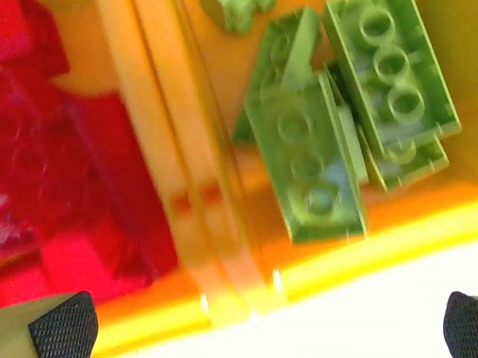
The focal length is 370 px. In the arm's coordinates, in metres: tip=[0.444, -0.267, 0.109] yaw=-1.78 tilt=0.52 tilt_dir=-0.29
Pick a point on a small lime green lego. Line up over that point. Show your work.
Small lime green lego: at (407, 163)
Where the gripper would land: (266, 279)
Gap right in the picture ≈ 0.063 m
Gap up in the picture ≈ 0.045 m
Picture right, in the arm's axes = (cos(yaw), sin(yaw)) = (cos(-1.78), sin(-1.78)) = (-0.208, -0.978)
Picture up, in the arm's axes = (-sin(yaw), cos(yaw)) = (0.978, -0.208)
Move = gap right · picture right + gap up · picture up = 0.063 · (-0.208, -0.978) + 0.045 · (0.978, -0.208) = (0.031, -0.071) m
Goal = tip + move = (0.444, -0.267) + (0.031, -0.071) = (0.475, -0.338) m
Length of the move = √(0.031² + (-0.071)²) = 0.077 m
Lined up before moving (within 0.02 m)? 0.077 ≥ 0.02, so no
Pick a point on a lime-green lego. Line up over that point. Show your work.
Lime-green lego: at (373, 24)
Where the gripper would land: (266, 279)
Gap right in the picture ≈ 0.042 m
Gap up in the picture ≈ 0.097 m
Picture right, in the arm's axes = (cos(yaw), sin(yaw)) = (cos(-1.78), sin(-1.78)) = (-0.208, -0.978)
Picture up, in the arm's axes = (-sin(yaw), cos(yaw)) = (0.978, -0.208)
Move = gap right · picture right + gap up · picture up = 0.042 · (-0.208, -0.978) + 0.097 · (0.978, -0.208) = (0.086, -0.061) m
Goal = tip + move = (0.444, -0.267) + (0.086, -0.061) = (0.530, -0.328) m
Length of the move = √(0.086² + (-0.061)²) = 0.105 m
Lined up before moving (within 0.02 m)? 0.105 ≥ 0.02, so no
